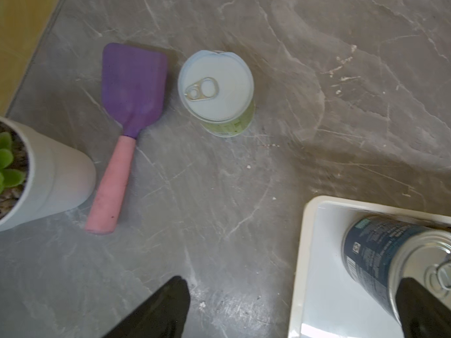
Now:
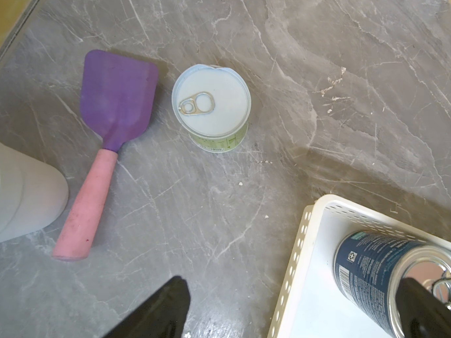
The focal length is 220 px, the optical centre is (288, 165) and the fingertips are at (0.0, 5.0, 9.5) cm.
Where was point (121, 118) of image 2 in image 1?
[137, 106]
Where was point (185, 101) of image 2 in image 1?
[191, 87]
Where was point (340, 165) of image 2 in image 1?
[349, 148]
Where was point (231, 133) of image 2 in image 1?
[234, 117]
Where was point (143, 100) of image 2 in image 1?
[155, 89]
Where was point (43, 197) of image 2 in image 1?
[74, 179]
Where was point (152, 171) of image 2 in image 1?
[167, 155]
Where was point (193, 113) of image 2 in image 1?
[198, 99]
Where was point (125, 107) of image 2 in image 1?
[140, 96]
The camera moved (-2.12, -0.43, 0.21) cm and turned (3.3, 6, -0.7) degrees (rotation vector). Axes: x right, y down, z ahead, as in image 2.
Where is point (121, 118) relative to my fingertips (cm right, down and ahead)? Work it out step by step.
Match in image 1: (137, 106)
Lens distortion: small
Without the rotation = (137, 106) rotated by (-3.3, -6, 0.7) degrees = (104, 113)
Shift in x = 104 - 121 = -17 px
Pixels from centre = 104 - 288 = -184 px
Depth = (focal length * move right - pixels from centre * move ahead) / shift = (220 * (-2.12) - (-184) * 0.21) / (-17) = (-466.4 - (-38.64)) / (-17) = -427.76 / (-17) = 25.2 cm
Right of the camera ≈ -19.3 cm
Down from the camera ≈ -5.0 cm
From the fingertips = (right, down, depth) - fingertips = (-19.3, -5.0, 25.2) - (0.0, 5.0, 9.5) = (-19.3, -10.0, 15.7) cm
Between the fingers? no
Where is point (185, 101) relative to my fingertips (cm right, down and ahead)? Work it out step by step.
Match in image 1: (191, 87)
Lens distortion: small
Without the rotation = (191, 87) rotated by (-3.3, -6, 0.7) degrees = (165, 96)
Shift in x = 165 - 185 = -20 px
Pixels from centre = 165 - 288 = -123 px
Depth = (focal length * move right - pixels from centre * move ahead) / shift = (220 * (-2.12) - (-123) * 0.21) / (-20) = (-466.4 - (-25.83)) / (-20) = -440.57 / (-20) = 22.0 cm
Right of the camera ≈ -10.3 cm
Down from the camera ≈ -6.0 cm
From the fingertips = (right, down, depth) - fingertips = (-10.3, -6.0, 22.0) - (0.0, 5.0, 9.5) = (-10.3, -11.0, 12.5) cm
Between the fingers? no
